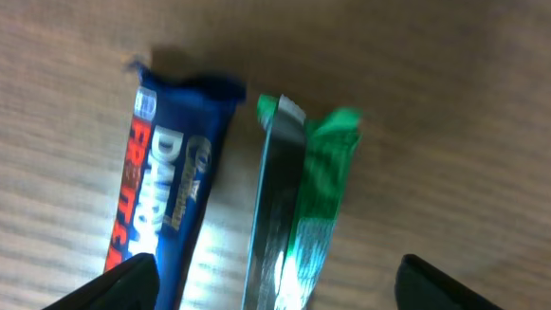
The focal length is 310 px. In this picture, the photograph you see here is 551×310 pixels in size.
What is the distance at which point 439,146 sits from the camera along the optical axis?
12.5 centimetres

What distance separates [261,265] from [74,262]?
8.1 cm

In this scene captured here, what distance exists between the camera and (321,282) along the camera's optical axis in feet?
0.444

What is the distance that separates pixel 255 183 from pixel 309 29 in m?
0.062

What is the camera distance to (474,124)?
0.406ft

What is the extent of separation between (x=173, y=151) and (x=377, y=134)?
0.078m

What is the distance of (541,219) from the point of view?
0.441 ft

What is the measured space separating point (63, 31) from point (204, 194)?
0.077 m

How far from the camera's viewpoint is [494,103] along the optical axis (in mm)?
122

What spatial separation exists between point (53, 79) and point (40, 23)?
0.063ft

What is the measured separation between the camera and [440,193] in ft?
0.425

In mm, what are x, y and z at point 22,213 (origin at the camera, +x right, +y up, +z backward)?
(-102, -24, -122)

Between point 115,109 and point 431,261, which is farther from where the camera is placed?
point 431,261

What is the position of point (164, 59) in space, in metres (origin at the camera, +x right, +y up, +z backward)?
(-0.041, 0.035, -0.113)

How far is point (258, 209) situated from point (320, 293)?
2.26 inches

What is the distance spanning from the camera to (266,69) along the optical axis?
11.5 centimetres

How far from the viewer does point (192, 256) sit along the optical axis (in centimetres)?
12.7

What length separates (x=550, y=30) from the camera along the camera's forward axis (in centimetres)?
11.8

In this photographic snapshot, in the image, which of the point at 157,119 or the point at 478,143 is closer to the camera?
the point at 157,119

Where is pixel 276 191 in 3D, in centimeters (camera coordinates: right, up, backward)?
(0.0, -1.2, -10.6)

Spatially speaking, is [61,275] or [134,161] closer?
[134,161]

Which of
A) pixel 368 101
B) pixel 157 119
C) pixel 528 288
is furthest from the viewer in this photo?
pixel 528 288

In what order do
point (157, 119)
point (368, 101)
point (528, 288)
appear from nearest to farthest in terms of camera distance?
point (157, 119) < point (368, 101) < point (528, 288)
